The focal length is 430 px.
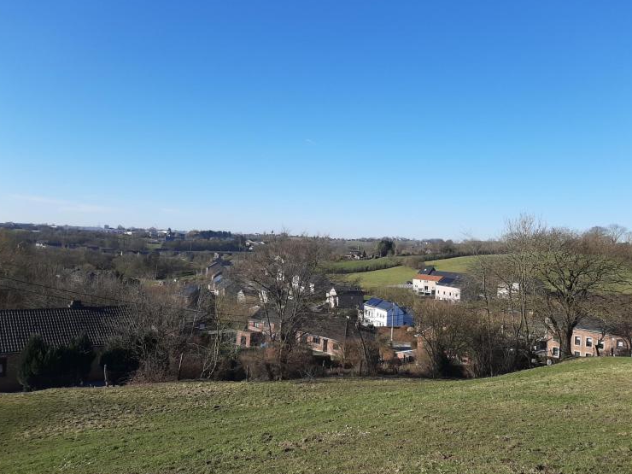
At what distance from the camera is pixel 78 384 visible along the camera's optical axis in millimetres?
25111

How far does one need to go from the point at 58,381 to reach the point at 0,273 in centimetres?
2533

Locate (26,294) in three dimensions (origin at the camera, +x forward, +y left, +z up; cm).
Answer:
(4155, 2772, -551)

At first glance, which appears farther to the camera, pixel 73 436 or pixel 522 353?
pixel 522 353

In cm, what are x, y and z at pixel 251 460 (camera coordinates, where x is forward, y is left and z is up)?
(941, 140, -487)

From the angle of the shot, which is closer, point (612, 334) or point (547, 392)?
point (547, 392)

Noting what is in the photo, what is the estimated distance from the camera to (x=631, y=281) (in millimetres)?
29823

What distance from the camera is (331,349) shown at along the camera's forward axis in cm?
3970

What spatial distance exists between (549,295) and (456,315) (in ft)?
23.4

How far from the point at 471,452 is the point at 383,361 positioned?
22.6 m

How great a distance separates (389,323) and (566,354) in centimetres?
3018

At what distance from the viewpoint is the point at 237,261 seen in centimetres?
3637

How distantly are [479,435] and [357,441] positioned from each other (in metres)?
2.71

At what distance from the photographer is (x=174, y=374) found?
80.6 ft

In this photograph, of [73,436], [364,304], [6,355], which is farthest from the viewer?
[364,304]

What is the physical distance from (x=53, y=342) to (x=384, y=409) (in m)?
22.8

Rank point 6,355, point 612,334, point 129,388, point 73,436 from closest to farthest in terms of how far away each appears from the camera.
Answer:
point 73,436
point 129,388
point 6,355
point 612,334

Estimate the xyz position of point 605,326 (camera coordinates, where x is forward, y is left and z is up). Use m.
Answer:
(34.39, -22.95, -7.14)

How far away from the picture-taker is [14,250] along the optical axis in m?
50.9

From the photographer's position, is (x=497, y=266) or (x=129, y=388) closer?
(x=129, y=388)

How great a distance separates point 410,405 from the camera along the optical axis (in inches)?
539

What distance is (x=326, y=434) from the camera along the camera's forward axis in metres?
11.0

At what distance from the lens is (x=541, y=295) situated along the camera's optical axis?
102ft
